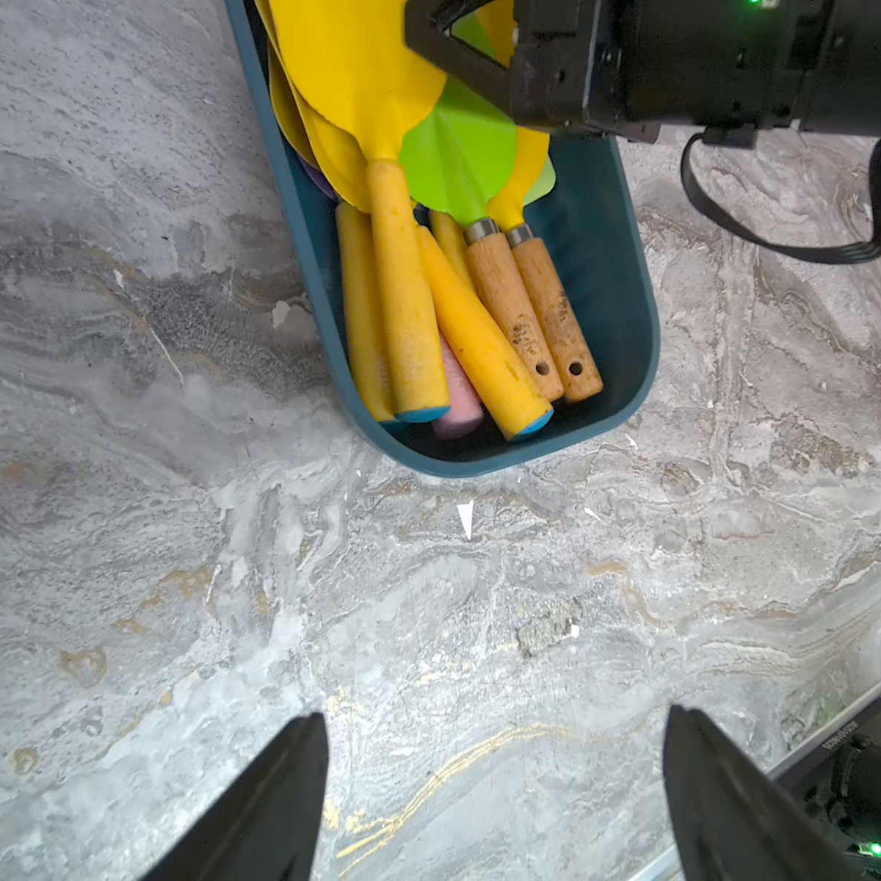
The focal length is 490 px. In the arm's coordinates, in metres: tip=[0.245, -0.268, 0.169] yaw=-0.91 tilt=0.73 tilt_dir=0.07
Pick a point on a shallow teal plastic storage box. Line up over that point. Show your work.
Shallow teal plastic storage box: at (605, 266)
Spot straight below the gripper: (348, 603)
Gap right in the image ≈ 0.112 m
Gap up in the image ≈ 0.156 m
Image right, in the arm's axes = (cos(yaw), sin(yaw)) = (cos(-0.91), sin(-0.91)) = (0.614, -0.790)
Image up, in the arm's axes = (-sin(yaw), cos(yaw)) = (0.790, 0.614)
Move = gap right × image right + gap up × image up = 0.112 × (0.614, -0.790) + 0.156 × (0.790, 0.614) = (0.192, 0.007) m
Goal = tip + move = (0.245, -0.268) + (0.192, 0.007) = (0.437, -0.261) m
Length of the move = √(0.192² + 0.007²) = 0.192 m
Lined up already (within 0.02 m)? 0.192 ≥ 0.02, so no
